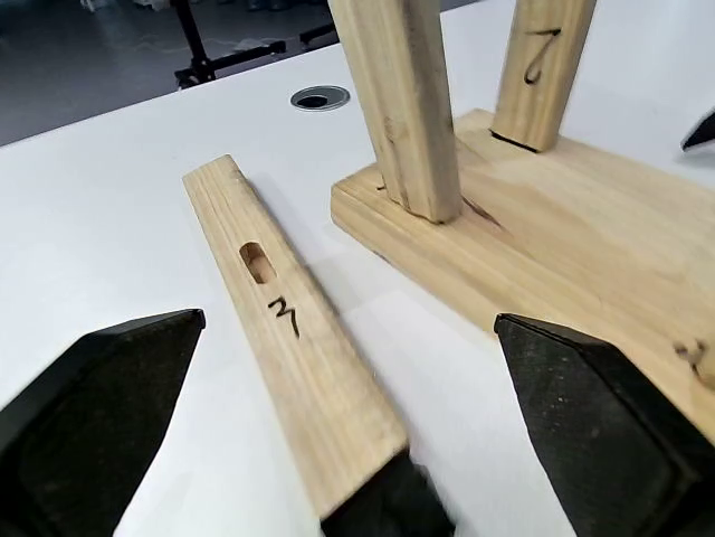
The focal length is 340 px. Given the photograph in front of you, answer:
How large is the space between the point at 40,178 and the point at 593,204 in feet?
1.235

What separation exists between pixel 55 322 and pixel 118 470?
0.151 m

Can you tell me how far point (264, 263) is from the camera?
16.4 centimetres

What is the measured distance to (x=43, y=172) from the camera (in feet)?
0.872

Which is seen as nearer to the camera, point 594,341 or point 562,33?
point 594,341

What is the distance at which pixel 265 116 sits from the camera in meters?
0.310

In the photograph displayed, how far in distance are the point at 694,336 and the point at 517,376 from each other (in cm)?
9.0

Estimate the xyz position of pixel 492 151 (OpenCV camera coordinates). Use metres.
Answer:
(0.082, -0.086, 0.207)

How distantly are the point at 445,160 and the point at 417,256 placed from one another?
0.045 m

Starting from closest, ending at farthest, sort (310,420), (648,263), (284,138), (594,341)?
(594,341) → (310,420) → (648,263) → (284,138)

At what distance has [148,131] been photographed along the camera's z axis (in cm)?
30.1

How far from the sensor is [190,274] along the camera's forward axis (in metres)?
0.189

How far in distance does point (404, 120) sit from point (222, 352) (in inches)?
5.04

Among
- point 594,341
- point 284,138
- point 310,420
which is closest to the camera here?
point 594,341

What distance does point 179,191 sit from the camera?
24.0 centimetres

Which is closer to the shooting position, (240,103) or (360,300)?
(360,300)

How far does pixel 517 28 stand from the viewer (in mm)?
189

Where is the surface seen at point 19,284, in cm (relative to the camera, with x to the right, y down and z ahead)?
(-19.0, -0.5, 18.9)

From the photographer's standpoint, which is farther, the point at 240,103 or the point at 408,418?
the point at 240,103

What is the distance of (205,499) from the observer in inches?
4.52

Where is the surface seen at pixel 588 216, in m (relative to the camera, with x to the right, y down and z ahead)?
(0.112, -0.037, 0.165)

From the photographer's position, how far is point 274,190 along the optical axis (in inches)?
9.25

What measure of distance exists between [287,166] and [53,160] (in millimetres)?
199
